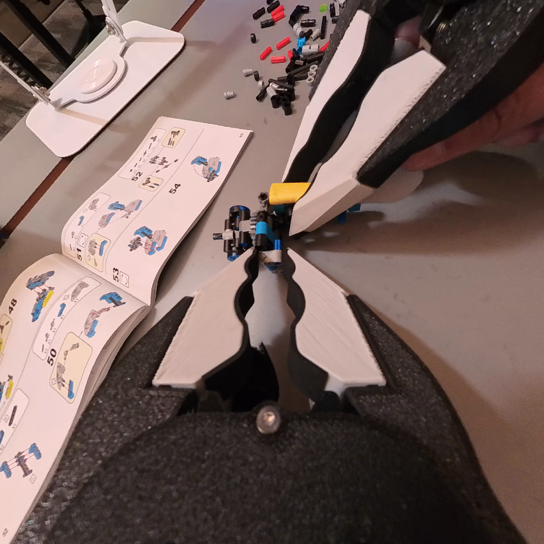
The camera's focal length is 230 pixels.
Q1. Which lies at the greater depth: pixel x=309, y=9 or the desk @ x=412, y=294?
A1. Pixel x=309, y=9 is the farther one.

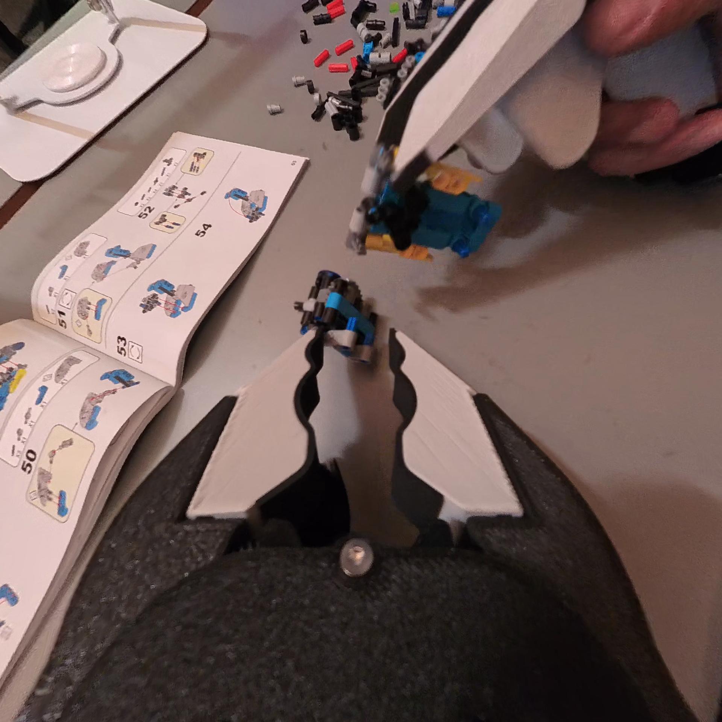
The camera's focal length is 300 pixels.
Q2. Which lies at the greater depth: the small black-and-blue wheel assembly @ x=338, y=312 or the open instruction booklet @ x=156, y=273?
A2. The open instruction booklet is the farther one.

